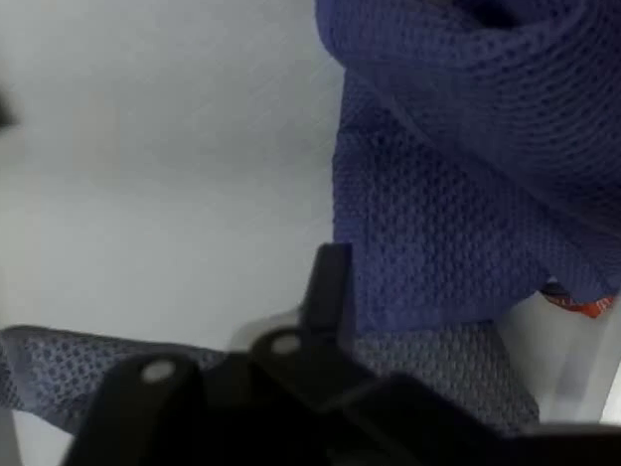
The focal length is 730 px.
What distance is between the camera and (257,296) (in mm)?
339

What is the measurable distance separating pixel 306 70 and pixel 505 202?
91 millimetres

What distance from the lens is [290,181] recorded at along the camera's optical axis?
305 mm

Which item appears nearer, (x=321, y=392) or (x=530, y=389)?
(x=321, y=392)

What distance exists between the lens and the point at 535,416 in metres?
0.31

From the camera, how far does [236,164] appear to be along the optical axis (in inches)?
11.91

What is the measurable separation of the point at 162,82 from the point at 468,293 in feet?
0.47

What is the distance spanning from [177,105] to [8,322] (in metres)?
0.14

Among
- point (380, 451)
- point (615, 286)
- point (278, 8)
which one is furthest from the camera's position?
point (615, 286)

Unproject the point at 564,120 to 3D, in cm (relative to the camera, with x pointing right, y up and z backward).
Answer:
(7.2, 3.2, -19.8)

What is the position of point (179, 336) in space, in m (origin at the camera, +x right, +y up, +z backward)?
(-0.060, -0.048, -0.354)

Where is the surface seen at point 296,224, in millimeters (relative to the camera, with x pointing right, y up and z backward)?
(-5, 4, -316)

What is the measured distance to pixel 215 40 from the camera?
0.28 metres

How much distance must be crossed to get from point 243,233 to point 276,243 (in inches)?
0.58

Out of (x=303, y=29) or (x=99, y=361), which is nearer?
(x=303, y=29)

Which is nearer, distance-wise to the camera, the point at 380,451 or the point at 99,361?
the point at 380,451

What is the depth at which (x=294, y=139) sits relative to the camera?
0.29 meters

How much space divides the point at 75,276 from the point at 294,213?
4.04 inches

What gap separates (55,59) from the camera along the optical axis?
0.28m

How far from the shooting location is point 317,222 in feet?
1.03

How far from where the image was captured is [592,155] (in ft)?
0.68

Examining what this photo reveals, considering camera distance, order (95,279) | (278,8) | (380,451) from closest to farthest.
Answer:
(380,451) < (278,8) < (95,279)

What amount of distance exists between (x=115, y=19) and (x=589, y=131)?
0.17 meters
